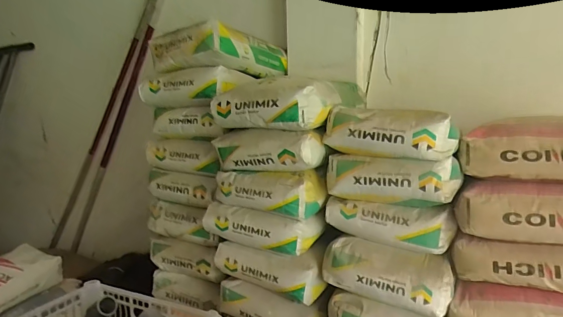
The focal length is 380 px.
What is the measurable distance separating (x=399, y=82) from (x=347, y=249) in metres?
0.784

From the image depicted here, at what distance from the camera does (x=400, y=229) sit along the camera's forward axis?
3.398 ft

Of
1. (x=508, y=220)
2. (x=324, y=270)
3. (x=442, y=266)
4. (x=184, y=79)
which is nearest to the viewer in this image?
(x=508, y=220)

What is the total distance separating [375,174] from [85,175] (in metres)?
2.302

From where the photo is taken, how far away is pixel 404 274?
3.278 ft

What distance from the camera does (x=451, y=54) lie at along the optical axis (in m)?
1.464

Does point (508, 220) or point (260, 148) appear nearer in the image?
point (508, 220)

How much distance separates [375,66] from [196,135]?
2.413 feet

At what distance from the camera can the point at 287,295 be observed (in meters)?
1.172

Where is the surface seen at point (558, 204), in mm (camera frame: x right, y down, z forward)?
(639, 106, 868)

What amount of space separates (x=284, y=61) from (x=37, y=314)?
1.333 meters

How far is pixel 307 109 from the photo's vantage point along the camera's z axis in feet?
3.476

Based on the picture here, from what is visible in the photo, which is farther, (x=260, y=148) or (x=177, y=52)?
(x=177, y=52)

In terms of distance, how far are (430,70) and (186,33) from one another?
3.121 ft

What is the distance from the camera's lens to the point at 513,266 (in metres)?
0.910

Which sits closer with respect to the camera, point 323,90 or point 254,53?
point 323,90

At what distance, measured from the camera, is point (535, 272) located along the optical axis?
2.918 ft

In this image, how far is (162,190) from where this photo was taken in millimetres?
1423

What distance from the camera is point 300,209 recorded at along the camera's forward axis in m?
1.100

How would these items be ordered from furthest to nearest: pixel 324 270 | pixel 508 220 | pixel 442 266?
pixel 324 270, pixel 442 266, pixel 508 220

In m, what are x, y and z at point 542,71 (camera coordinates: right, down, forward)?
(0.941, -0.313, 1.358)

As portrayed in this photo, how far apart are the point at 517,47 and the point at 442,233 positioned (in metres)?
0.835

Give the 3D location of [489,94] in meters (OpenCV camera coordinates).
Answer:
(0.803, -0.246, 1.454)
